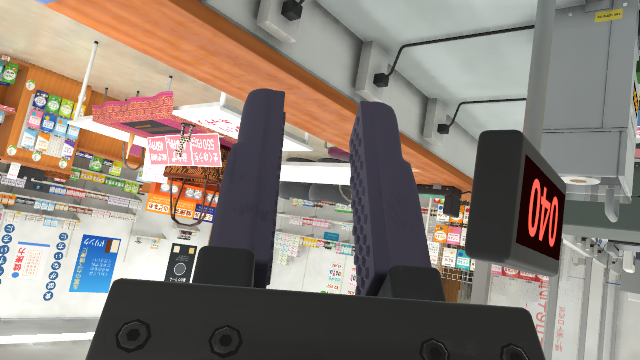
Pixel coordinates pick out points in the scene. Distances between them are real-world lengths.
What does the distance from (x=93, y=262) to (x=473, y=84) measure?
7082mm

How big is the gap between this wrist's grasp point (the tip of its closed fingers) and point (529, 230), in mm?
353

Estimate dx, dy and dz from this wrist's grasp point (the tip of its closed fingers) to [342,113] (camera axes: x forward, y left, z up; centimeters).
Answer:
(79.1, -4.7, 12.1)

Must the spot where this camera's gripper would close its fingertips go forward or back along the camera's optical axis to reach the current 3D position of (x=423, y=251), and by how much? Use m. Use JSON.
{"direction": "back", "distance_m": 0.037}

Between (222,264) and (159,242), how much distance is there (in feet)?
26.64

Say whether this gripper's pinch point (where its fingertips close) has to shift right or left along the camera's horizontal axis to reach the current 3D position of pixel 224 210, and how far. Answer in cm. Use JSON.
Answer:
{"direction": "left", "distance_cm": 2.0}

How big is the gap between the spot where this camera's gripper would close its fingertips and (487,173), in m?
0.30

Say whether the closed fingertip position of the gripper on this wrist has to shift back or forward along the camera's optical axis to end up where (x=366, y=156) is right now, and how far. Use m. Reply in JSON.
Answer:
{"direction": "back", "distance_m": 0.020}

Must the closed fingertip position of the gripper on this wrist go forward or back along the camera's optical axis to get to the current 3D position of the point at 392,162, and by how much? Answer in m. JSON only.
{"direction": "back", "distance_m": 0.021}

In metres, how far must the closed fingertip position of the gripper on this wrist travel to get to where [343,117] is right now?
0.83

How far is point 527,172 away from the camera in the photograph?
15.74 inches

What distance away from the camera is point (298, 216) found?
8.75 metres

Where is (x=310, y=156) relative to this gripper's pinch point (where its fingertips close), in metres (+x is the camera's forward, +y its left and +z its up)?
(6.499, 0.143, 0.335)

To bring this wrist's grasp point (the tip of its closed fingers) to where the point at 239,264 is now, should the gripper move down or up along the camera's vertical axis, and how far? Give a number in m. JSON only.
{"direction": "down", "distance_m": 0.034}

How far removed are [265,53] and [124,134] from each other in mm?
3113

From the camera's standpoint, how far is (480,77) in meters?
0.99

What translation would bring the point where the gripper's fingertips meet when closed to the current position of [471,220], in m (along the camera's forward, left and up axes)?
(0.265, -0.136, -0.055)

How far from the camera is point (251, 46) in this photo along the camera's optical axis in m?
0.69

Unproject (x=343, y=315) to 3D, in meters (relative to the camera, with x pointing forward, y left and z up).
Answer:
(0.069, -0.004, -0.021)

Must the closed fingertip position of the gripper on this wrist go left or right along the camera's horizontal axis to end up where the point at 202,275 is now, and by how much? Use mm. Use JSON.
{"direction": "left", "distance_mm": 21}
